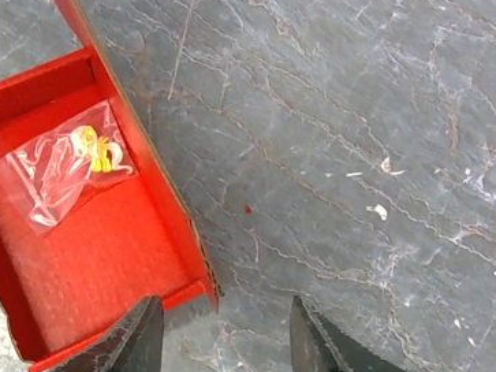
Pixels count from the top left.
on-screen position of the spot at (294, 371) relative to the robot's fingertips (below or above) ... Below.
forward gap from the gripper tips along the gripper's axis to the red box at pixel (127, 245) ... 0.083 metres.
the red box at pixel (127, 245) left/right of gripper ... Left.
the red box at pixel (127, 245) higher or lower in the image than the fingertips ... Higher.
